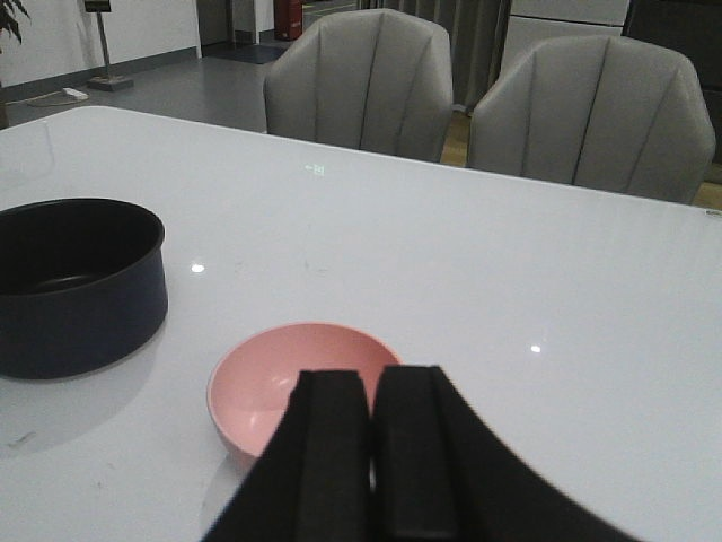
distance from camera to the surface at (x=630, y=457) in centimetres?
40.3
distance from camera to the surface at (x=134, y=242) in centimetres?
55.1
distance from camera to the surface at (x=493, y=442) in centimetres?
9.1
distance from camera to the surface at (x=628, y=42) in centimetres?
118.0
